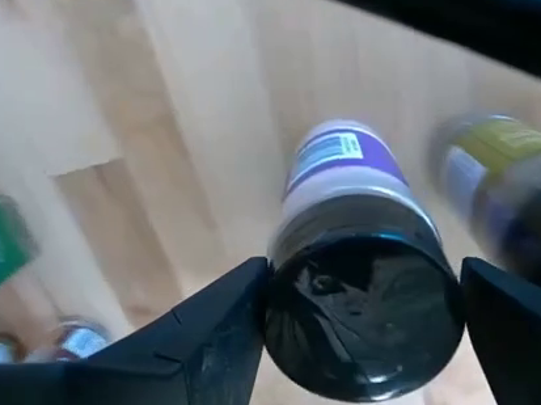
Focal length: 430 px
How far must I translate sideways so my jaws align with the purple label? left by 5 mm
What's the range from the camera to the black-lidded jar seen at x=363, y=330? 93 mm
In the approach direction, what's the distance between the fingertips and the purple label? 50 mm
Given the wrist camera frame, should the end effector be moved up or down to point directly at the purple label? up
